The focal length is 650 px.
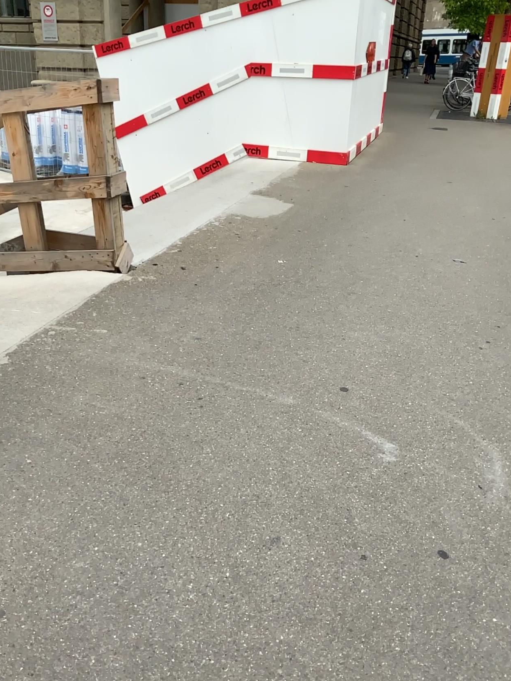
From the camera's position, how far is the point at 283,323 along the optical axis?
3469 mm

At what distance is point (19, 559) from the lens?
1824mm

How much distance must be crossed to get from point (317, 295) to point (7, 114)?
7.01 feet

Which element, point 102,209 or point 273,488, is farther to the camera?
point 102,209

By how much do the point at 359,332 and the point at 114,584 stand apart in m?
2.02

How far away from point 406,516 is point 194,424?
2.88 feet

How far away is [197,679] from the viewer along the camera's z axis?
4.94 feet

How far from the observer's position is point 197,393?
9.00 feet

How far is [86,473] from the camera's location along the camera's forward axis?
86.8 inches

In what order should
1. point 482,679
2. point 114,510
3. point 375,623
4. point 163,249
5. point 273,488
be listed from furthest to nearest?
point 163,249 → point 273,488 → point 114,510 → point 375,623 → point 482,679

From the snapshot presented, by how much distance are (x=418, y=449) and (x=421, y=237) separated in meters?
2.91

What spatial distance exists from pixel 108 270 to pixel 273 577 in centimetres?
273

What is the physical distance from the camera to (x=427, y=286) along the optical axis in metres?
4.11

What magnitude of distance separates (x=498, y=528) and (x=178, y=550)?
1.01 metres

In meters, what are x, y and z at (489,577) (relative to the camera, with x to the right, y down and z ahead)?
(0.67, 0.68, 1.87)

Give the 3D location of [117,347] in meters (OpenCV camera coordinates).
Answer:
(-0.66, 0.04, 3.10)

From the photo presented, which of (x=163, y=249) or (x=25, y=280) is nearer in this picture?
(x=25, y=280)

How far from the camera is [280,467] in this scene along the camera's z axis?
2.30 meters

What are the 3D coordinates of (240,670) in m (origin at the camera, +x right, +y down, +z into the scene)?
(-0.04, 0.79, 1.54)

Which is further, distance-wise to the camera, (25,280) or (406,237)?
(406,237)

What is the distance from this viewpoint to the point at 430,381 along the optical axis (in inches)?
116

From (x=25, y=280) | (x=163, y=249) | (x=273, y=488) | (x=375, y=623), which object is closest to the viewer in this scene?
(x=375, y=623)

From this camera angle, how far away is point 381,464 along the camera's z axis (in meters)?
2.35
